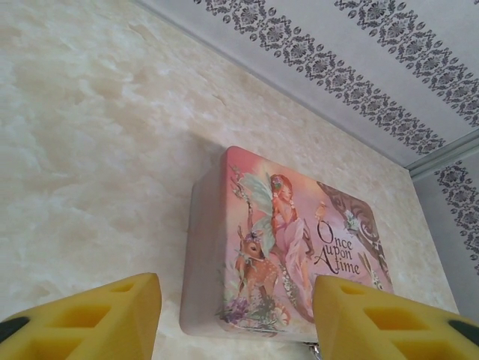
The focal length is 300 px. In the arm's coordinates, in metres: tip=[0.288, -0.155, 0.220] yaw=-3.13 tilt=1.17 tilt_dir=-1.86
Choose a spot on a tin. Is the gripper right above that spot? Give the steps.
Tin: at (284, 240)
Spot straight below the gripper: (84, 346)
Error right in the picture ≈ 0.141 m
Error up in the picture ≈ 0.096 m
Picture right, in the arm's axes = (cos(yaw), sin(yaw)) = (cos(-3.13), sin(-3.13)) = (-1.000, -0.012)
Picture up, in the arm's axes = (-sin(yaw), cos(yaw)) = (0.012, -1.000)
Move = error right * picture right + error up * picture up = 0.141 * (-1.000, -0.012) + 0.096 * (0.012, -1.000) = (-0.140, -0.098) m
New position = tip + move = (0.288, -0.155) + (-0.140, -0.098) = (0.148, -0.253) m
Distance to move = sqrt((-0.140)^2 + (-0.098)^2) = 0.171 m
Lined up (within 0.02 m)? 0.171 >= 0.02, so no
